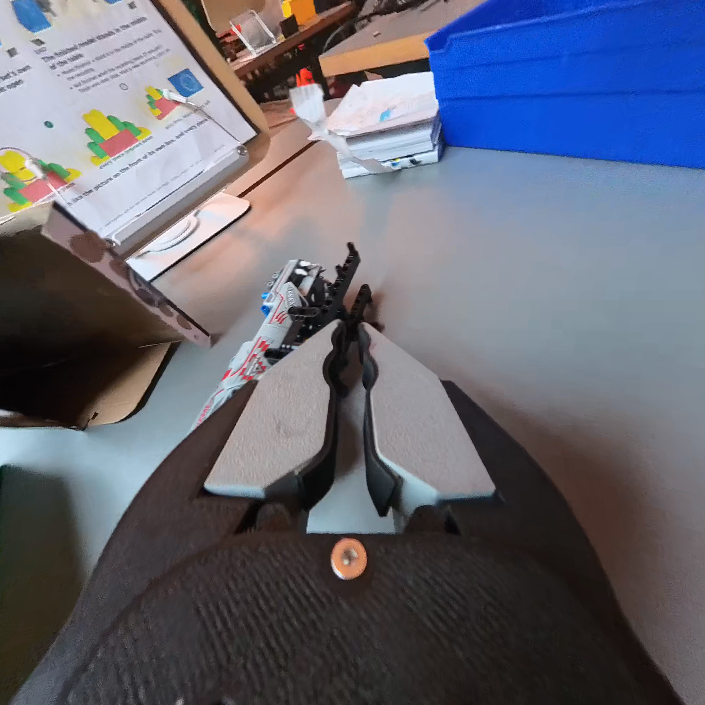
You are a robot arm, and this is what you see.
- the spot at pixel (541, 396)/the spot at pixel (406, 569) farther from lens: the spot at pixel (541, 396)
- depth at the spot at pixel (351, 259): 21.0 centimeters
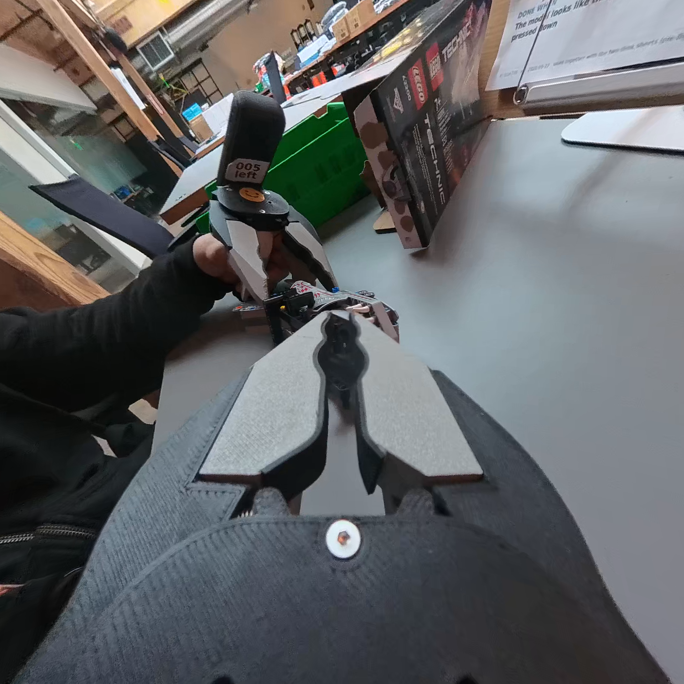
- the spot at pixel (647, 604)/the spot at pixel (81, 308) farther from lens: the spot at pixel (81, 308)
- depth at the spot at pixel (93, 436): 36.7 centimeters
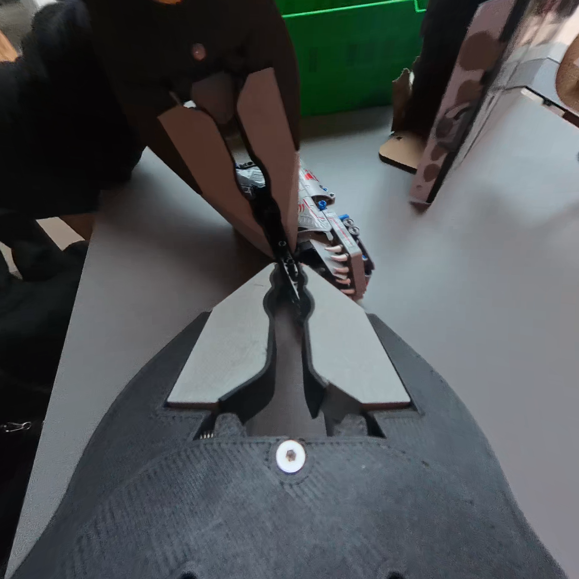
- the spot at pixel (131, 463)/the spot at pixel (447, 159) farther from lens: the spot at pixel (447, 159)
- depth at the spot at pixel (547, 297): 19.1 centimeters
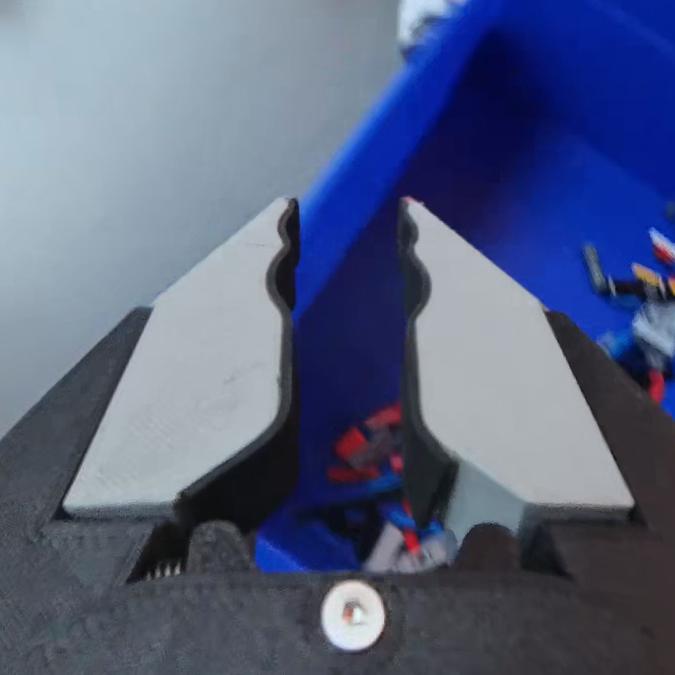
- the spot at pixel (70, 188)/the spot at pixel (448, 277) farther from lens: the spot at pixel (70, 188)
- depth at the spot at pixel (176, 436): 7.5 centimeters
